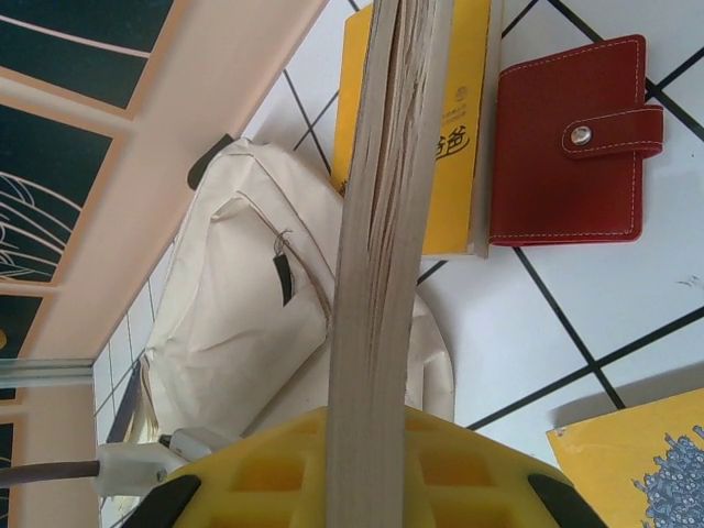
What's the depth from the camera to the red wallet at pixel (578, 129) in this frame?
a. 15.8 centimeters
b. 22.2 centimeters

b

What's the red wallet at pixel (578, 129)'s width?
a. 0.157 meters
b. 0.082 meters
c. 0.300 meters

b

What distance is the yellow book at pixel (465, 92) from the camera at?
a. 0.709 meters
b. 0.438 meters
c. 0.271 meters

c

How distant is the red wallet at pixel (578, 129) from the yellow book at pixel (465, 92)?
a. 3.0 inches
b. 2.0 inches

a

